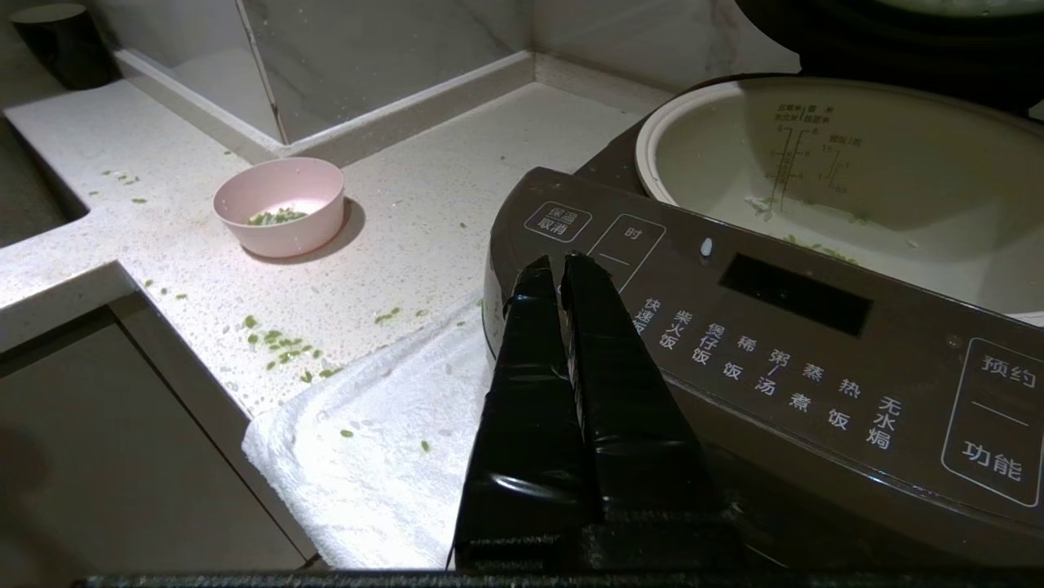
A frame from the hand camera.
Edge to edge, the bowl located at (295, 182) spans 12.1 centimeters.
